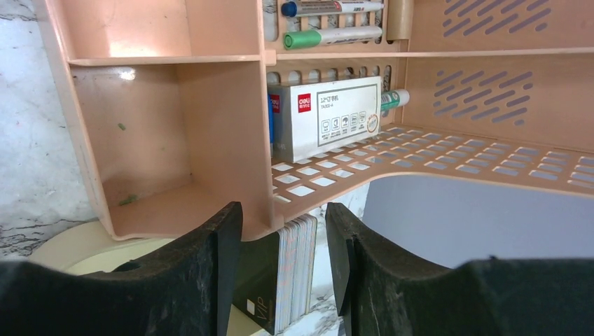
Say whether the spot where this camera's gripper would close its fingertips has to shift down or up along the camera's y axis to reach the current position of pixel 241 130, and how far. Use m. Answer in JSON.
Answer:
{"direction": "up", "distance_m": 0.038}

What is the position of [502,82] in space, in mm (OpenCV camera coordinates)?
(188, -81, 278)

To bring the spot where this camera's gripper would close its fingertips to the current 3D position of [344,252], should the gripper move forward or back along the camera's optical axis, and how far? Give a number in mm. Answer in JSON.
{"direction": "back", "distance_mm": 44}

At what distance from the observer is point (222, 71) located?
150 mm

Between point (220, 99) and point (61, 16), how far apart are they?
80mm

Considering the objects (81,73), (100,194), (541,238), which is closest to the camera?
(100,194)

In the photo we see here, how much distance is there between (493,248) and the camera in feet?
1.07

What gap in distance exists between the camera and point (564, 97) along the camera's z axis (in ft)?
0.82

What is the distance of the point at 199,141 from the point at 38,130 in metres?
0.08

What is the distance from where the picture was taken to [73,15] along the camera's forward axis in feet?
0.47

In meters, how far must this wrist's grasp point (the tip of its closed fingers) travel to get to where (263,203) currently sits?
0.01

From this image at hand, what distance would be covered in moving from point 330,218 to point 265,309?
4.97 inches

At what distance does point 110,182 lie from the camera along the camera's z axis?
17.3cm

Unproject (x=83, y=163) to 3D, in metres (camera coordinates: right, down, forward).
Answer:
(-0.100, -0.003, 0.139)

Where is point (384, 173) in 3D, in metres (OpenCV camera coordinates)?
(0.060, 0.003, 0.215)

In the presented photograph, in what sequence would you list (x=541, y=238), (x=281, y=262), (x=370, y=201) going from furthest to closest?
(x=370, y=201) > (x=541, y=238) > (x=281, y=262)

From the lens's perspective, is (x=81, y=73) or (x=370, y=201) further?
(x=370, y=201)

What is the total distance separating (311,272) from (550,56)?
0.870 ft

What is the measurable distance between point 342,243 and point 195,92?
0.12 m

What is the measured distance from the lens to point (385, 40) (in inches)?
12.44

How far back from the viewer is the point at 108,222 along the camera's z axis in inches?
5.52

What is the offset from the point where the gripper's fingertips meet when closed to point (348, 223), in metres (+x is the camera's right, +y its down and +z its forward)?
(0.025, 0.001, -0.038)

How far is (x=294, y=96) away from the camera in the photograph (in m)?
0.20

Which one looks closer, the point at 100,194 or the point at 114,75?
the point at 100,194

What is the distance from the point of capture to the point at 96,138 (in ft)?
0.54

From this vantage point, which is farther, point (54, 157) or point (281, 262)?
point (281, 262)

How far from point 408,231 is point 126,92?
0.35 meters
